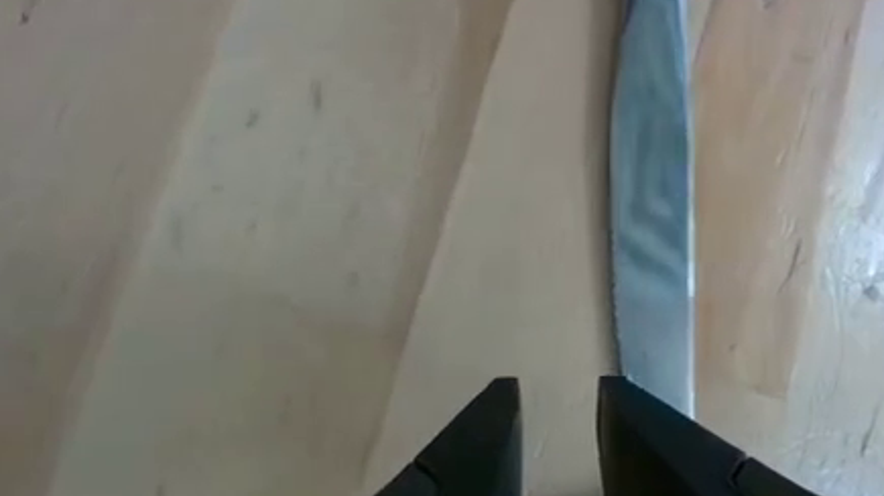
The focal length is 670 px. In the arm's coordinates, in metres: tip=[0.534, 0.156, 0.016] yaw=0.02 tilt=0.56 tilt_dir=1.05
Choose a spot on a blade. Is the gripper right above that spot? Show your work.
Blade: pixel (651, 202)
Going straight down, the gripper lands at: (531, 405)
Gap right in the image ~ 0.026 m
Gap up in the image ~ 0.041 m
Image right, in the arm's axes = (cos(yaw), sin(yaw)) = (cos(0.02), sin(0.02)) = (1.000, 0.020)
Image up, in the arm's axes = (-sin(yaw), cos(yaw)) = (-0.020, 1.000)
Move = gap right * image right + gap up * image up = 0.026 * (1.000, 0.020) + 0.041 * (-0.020, 1.000) = (0.025, 0.042) m
Goal = tip + move = (0.534, 0.156) + (0.025, 0.042) = (0.559, 0.198) m
Distance to move = sqrt(0.025**2 + 0.042**2) = 0.049 m
Lined up (within 0.02 m)? 0.049 >= 0.02, so no
